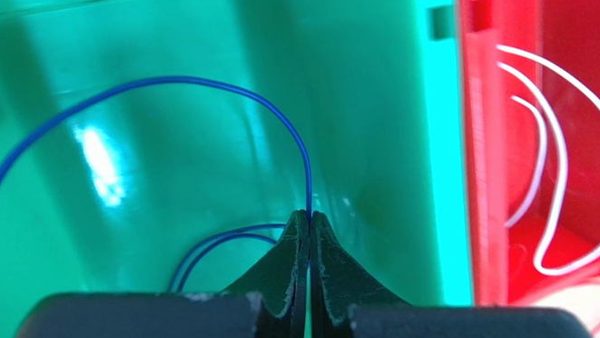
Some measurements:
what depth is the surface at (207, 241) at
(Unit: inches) ~6.1 inches
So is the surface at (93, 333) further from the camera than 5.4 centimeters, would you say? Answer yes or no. No
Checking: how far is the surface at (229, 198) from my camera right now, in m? ~0.153 meters
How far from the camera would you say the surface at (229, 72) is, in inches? ~5.5 inches
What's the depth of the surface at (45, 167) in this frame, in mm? ~127 millimeters
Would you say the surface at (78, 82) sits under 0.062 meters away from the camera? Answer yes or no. No
